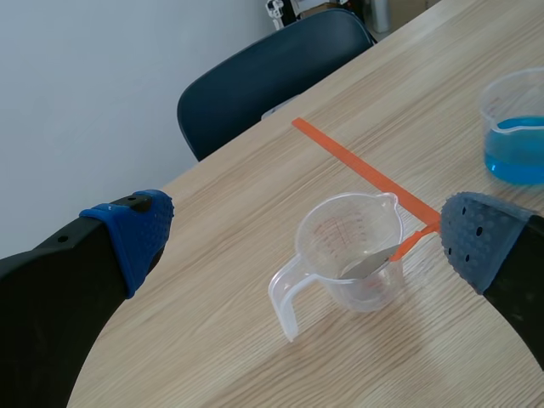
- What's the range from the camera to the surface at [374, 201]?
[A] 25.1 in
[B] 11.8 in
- [B]
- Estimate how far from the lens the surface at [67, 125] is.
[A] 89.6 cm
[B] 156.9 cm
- [A]
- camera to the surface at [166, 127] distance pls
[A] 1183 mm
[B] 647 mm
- [A]
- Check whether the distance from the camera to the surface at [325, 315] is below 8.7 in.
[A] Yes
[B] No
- [B]
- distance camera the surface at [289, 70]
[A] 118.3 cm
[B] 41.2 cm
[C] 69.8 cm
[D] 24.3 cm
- [C]
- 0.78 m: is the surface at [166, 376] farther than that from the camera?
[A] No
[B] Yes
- [A]
